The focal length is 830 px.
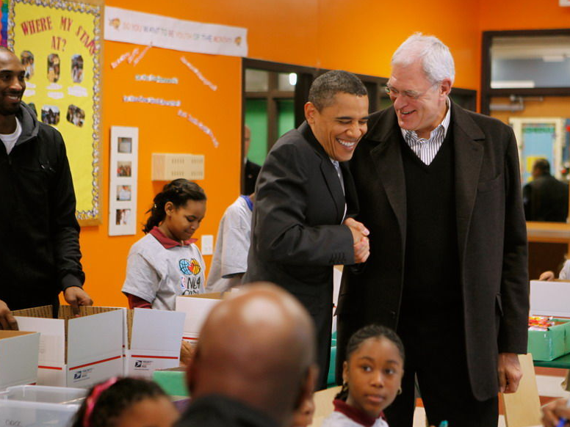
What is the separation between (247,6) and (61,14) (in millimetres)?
1930

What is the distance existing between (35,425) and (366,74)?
6479 mm

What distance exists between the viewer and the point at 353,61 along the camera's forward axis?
800 centimetres

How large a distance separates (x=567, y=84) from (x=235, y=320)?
371 inches

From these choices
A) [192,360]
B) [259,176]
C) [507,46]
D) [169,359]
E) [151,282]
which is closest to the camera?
[192,360]

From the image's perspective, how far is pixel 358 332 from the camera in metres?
2.43

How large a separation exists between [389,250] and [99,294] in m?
3.30

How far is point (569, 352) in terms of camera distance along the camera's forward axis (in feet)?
14.2

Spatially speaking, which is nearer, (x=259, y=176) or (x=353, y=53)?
(x=259, y=176)

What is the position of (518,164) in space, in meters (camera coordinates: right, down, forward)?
(0.74, -0.16, 2.64)

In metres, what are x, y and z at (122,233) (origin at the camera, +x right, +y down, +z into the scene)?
(-1.10, 0.14, 5.57)

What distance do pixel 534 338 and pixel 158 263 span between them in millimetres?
1853

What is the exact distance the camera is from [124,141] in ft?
18.4

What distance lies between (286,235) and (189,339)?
1.09 m

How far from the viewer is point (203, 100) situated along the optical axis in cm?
629

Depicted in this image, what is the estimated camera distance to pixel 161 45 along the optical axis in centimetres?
588

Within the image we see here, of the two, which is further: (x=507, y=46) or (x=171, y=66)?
(x=507, y=46)

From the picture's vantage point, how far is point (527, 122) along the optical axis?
9.61 meters

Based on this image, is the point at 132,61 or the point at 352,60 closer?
the point at 132,61

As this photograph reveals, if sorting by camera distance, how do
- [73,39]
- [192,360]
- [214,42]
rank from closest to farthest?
[192,360], [73,39], [214,42]

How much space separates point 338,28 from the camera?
25.5 ft

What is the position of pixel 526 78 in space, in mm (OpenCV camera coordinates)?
(2816, -1582, 9646)

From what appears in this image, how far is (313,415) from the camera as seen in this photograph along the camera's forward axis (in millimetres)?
2383
